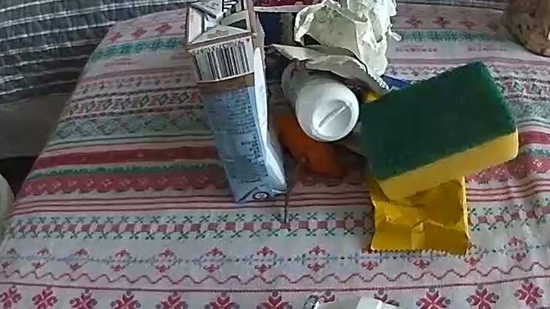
The green-yellow sponge near x=444, y=128 and the yellow wrapper near x=431, y=220 are 5 centimeters apart.
To fit around the green-yellow sponge, the fingers should spread 9 centimeters.
